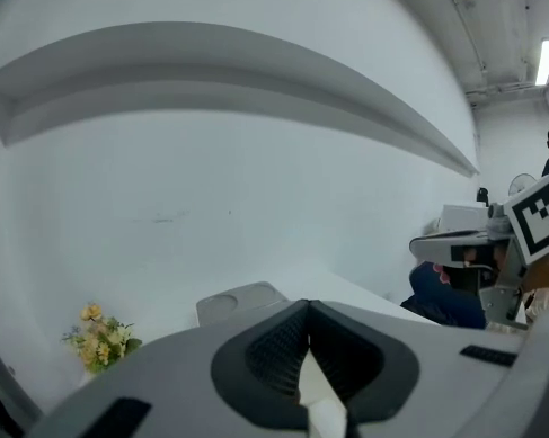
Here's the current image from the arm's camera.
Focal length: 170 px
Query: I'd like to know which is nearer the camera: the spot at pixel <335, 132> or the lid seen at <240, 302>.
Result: The lid seen at <240, 302> is the nearer one.
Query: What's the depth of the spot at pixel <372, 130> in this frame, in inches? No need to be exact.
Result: Depth: 25 inches.
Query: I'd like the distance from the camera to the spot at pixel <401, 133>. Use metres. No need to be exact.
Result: 0.75 metres.
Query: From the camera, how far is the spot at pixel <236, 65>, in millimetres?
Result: 397 millimetres, roughly.
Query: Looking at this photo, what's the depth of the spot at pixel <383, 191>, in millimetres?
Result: Approximately 716 millimetres.
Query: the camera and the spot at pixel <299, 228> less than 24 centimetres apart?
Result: No
